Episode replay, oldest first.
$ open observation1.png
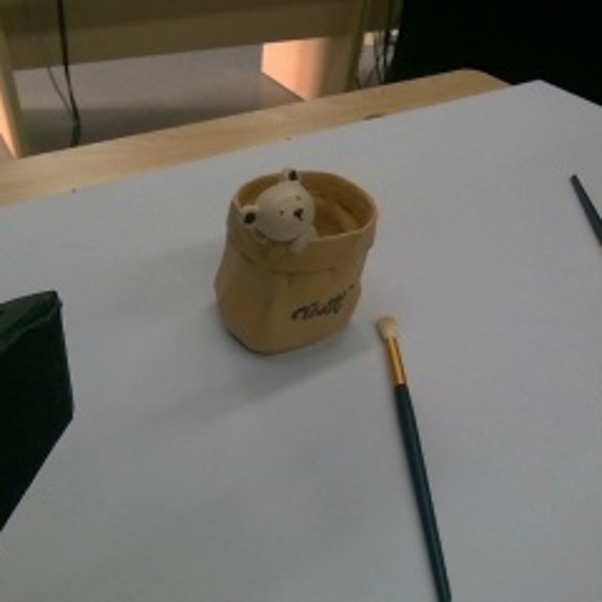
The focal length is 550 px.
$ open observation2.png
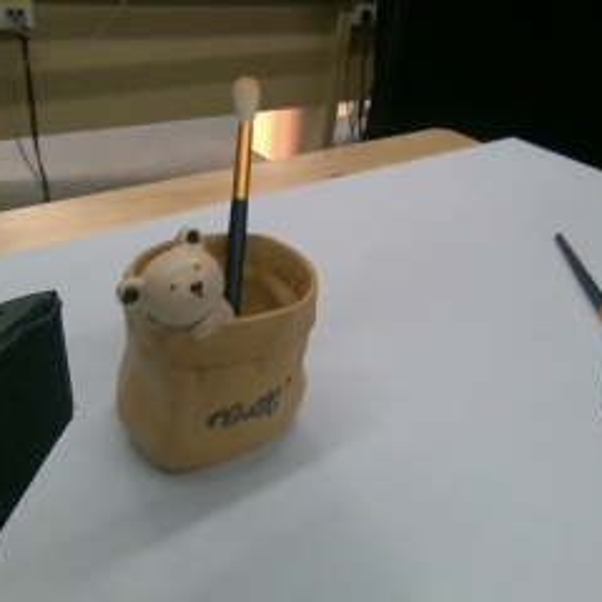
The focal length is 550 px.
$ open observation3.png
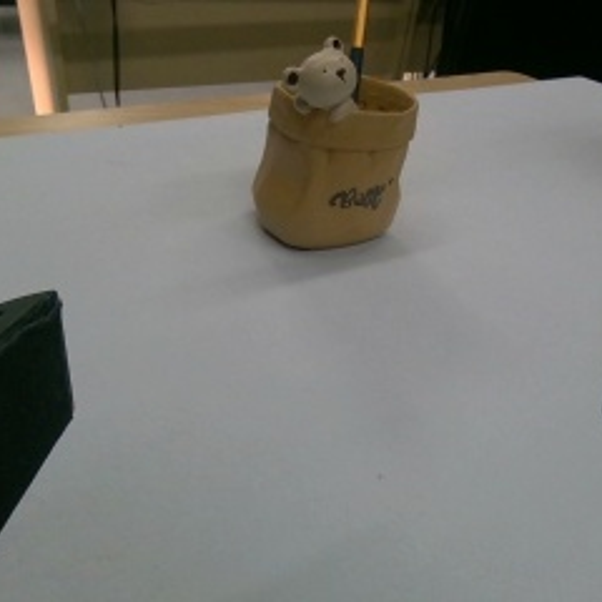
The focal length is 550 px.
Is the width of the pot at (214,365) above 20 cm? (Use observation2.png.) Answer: No
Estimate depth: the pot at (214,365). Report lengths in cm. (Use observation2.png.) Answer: It's roughly 20.0 cm from the lens.
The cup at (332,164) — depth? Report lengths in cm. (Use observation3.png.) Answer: Close to 27.2 cm.
